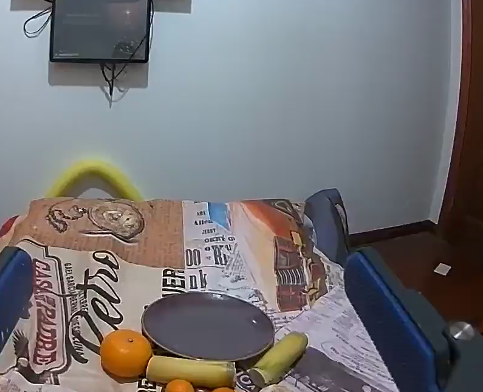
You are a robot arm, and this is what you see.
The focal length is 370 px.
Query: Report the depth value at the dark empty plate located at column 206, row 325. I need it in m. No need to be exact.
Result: About 0.55 m
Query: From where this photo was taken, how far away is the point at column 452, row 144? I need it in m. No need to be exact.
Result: About 2.12 m
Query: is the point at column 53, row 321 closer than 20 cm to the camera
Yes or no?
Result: No
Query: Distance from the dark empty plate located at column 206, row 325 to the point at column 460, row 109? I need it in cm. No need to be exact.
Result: About 217 cm
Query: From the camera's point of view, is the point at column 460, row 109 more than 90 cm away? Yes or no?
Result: Yes
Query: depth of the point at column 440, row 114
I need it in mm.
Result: About 2122 mm
